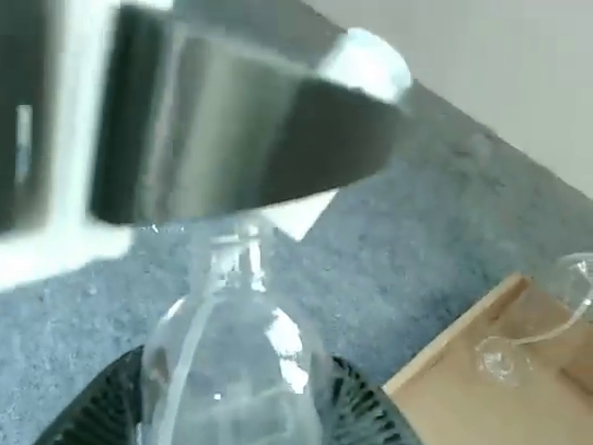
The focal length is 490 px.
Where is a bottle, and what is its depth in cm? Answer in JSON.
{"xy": [236, 374], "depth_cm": 9.3}
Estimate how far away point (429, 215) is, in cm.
39.3
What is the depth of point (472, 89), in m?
0.46
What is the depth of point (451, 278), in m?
0.35
